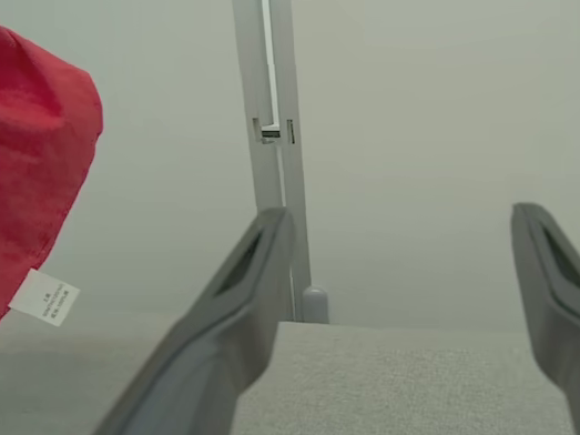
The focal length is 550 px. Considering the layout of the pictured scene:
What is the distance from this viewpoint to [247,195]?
0.84 metres

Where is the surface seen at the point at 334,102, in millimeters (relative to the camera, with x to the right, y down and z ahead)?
(61, -159, 756)

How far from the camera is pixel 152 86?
2.713 ft

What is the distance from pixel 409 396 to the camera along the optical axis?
1.299ft

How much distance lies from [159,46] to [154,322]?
42.6 cm

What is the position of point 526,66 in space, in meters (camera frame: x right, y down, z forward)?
(0.304, -0.195, 0.663)

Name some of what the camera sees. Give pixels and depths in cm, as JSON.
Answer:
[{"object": "small white tag", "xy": [46, 297], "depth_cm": 38.1}, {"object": "grey cloth-covered table", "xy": [395, 425], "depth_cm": 36.9}, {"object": "upright metal post", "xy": [267, 59], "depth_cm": 76.5}]

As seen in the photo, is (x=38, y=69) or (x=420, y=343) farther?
(x=420, y=343)

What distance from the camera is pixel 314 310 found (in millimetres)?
876

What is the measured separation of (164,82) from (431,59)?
0.39 meters

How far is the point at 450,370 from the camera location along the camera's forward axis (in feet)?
1.40

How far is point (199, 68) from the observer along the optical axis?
798 millimetres

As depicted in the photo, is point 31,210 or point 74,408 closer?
point 31,210

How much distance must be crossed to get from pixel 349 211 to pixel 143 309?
39.6 centimetres

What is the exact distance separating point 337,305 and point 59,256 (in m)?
0.47

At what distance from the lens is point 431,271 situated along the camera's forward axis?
800mm

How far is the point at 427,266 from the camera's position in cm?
79.9

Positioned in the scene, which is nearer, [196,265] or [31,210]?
[31,210]
